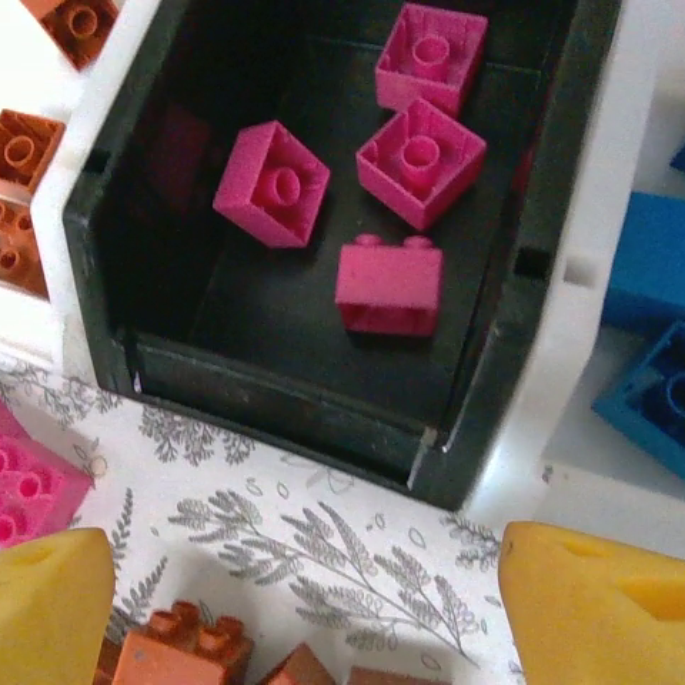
Operator: In image pixels, stepping by dx = x of the blue lego near column 684, row 263 minus x of the magenta brick near column 274, row 181 moves you which way, right or left?
A. left
B. right
Robot: B.
Operator: Someone faces the lens and wants the blue lego near column 684, row 263. Starting from the magenta brick near column 274, row 181, which way should they reach, their left or right?
A. left
B. right
Robot: A.
